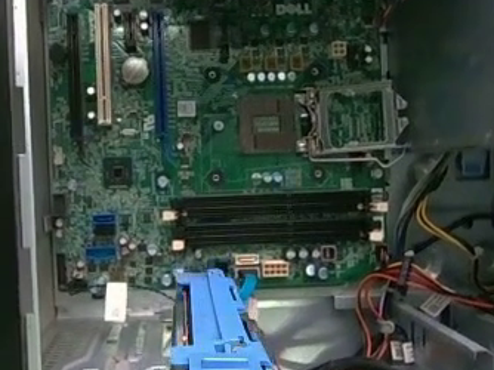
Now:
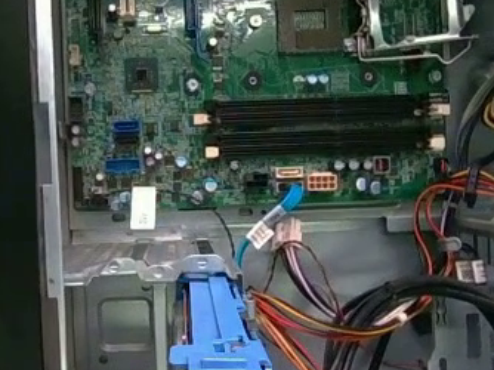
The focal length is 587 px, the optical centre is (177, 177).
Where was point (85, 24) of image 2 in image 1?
[67, 127]
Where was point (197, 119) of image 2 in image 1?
[165, 215]
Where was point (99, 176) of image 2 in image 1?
[80, 263]
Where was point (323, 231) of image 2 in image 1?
[278, 307]
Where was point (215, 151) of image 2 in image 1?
[180, 244]
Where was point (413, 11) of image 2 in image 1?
[358, 115]
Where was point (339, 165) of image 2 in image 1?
[291, 253]
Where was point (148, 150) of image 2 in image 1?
[123, 240]
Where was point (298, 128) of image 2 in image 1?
[255, 219]
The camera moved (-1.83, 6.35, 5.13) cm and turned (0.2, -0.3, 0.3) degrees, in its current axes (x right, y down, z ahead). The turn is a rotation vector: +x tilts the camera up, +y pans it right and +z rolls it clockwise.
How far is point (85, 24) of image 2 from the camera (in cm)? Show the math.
Same point in image 1: (67, 127)
Lens distortion: small
Corrected for the turn = (67, 127) rotated by (-0.2, 0.3, -0.3) degrees = (70, 130)
Parallax in y = 130 - 24 = 106 px
Pixels from centre = 130 - 177 = -47 px
Depth = (focal length · move down - pixels from centre · move ahead) / parallax = (587 · 6.35 - (-47) · 5.13) / 106 = (3727.45 - (-241.11)) / 106 = 3968.56 / 106 = 37.4 cm
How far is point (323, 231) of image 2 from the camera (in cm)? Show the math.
Same point in image 1: (278, 307)
Lens distortion: small
Corrected for the turn = (278, 307) rotated by (-0.2, 0.3, -0.3) degrees = (282, 309)
Parallax in y = 309 - 231 = 78 px
Pixels from centre = 309 - 177 = 132 px
Depth = (focal length · move down - pixels from centre · move ahead) / parallax = (587 · 6.35 - 132 · 5.13) / 78 = (3727.45 - 677.16) / 78 = 3050.29 / 78 = 39.1 cm
